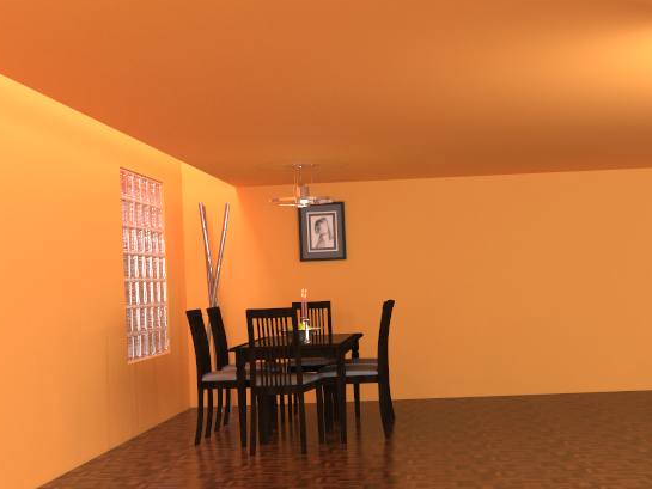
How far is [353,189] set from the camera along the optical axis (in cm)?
831

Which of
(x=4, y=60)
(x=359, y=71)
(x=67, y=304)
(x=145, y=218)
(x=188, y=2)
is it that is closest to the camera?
(x=188, y=2)

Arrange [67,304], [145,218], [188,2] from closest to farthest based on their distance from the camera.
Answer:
[188,2]
[67,304]
[145,218]

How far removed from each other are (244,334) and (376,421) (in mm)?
1751

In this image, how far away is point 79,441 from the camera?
5.76 m

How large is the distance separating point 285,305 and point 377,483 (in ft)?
11.9

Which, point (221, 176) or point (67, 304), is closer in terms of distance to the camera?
point (67, 304)

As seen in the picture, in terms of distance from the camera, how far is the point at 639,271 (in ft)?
26.5

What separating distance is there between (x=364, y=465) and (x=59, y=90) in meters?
2.36

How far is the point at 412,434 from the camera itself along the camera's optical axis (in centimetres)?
628

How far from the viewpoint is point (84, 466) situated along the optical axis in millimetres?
5699

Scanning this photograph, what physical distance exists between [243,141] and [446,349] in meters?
3.05

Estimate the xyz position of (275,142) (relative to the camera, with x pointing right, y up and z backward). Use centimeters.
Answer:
(-28, 56, -593)

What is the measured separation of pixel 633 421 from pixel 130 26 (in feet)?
14.2

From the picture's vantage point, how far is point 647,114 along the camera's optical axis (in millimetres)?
5336

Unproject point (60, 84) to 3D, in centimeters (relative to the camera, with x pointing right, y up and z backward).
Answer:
(-100, 60, -410)

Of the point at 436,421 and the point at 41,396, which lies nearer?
the point at 41,396

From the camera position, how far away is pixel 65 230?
5.72 metres

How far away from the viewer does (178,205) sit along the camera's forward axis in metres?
8.31

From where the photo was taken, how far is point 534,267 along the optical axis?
814cm

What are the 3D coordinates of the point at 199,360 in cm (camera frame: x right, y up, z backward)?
(-75, -69, -633)

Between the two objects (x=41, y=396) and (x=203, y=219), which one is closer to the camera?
(x=41, y=396)

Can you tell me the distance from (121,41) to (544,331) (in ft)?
17.7
